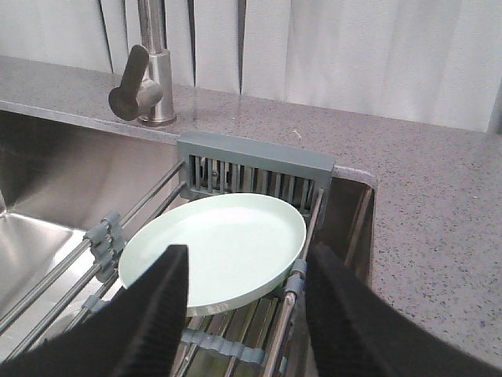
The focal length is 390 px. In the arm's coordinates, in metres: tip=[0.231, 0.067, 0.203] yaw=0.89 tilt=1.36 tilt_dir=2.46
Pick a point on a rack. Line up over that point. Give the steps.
Rack: at (255, 166)
Spot straight below the gripper: below the picture
Gap right in the picture ≈ 0.017 m
Gap up in the picture ≈ 0.305 m
Picture right, in the arm's axes = (cos(yaw), sin(yaw)) = (cos(0.89), sin(0.89)) = (0.629, 0.777)
Picture up, in the arm's axes = (-sin(yaw), cos(yaw)) = (-0.777, 0.629)
Move = gap right × picture right + gap up × picture up = 0.017 × (0.629, 0.777) + 0.305 × (-0.777, 0.629) = (-0.226, 0.205) m
Goal = tip + move = (0.231, 0.067) + (-0.226, 0.205) = (0.005, 0.272) m
Length of the move = √((-0.226)² + 0.205²) = 0.305 m
Already lined up (within 0.02 m)? 0.305 ≥ 0.02, so no
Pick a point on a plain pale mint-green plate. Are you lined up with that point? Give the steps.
Plain pale mint-green plate: at (216, 250)
Spot straight below the gripper: below the picture
Gap right in the picture ≈ -0.022 m
Gap up in the picture ≈ 0.205 m
Picture right, in the arm's axes = (cos(yaw), sin(yaw)) = (cos(0.89), sin(0.89)) = (0.629, 0.777)
Picture up, in the arm's axes = (-sin(yaw), cos(yaw)) = (-0.777, 0.629)
Move = gap right × picture right + gap up × picture up = -0.022 × (0.629, 0.777) + 0.205 × (-0.777, 0.629) = (-0.173, 0.112) m
Goal = tip + move = (0.231, 0.067) + (-0.173, 0.112) = (0.058, 0.179) m
Length of the move = √((-0.173)² + 0.112²) = 0.206 m
Lined up (within 0.02 m)? 0.206 ≥ 0.02, so no
